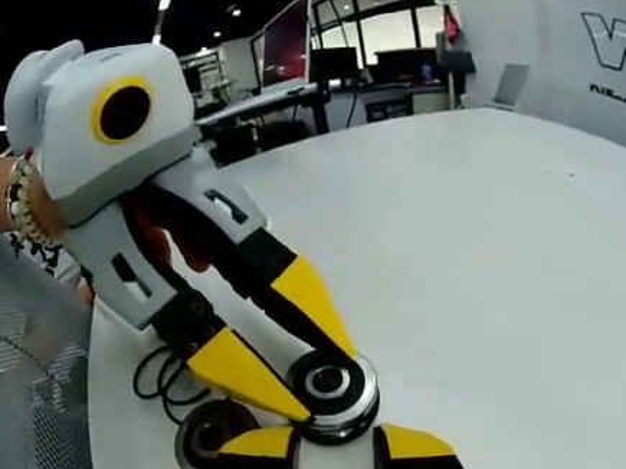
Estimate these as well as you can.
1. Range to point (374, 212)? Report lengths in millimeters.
290mm.
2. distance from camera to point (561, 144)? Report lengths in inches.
18.9in.
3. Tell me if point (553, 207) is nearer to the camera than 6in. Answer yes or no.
No.
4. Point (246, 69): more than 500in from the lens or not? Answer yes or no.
No.
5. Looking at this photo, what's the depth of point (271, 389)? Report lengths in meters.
0.100m.
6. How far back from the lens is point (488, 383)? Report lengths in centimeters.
11.7cm.
